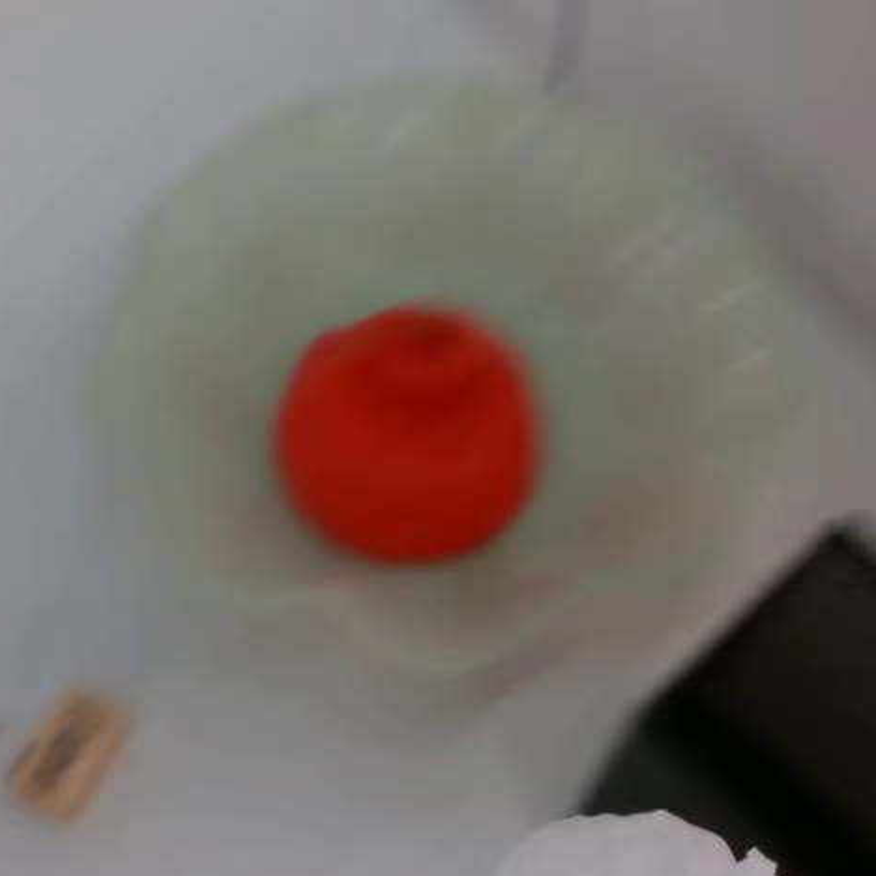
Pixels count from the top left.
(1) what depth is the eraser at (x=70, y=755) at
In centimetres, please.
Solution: 32.7
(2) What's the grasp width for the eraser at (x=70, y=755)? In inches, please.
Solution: 1.0
